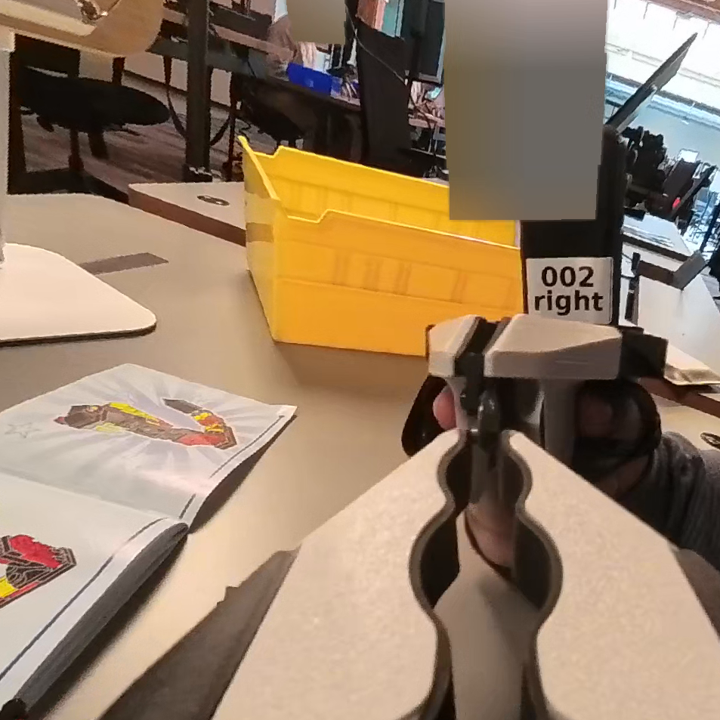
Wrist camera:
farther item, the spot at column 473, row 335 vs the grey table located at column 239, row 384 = the grey table located at column 239, row 384
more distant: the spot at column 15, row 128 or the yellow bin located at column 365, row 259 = the spot at column 15, row 128
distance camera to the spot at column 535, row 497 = 102 millimeters
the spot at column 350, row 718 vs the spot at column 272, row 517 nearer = the spot at column 350, row 718
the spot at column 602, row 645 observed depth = 68 millimeters
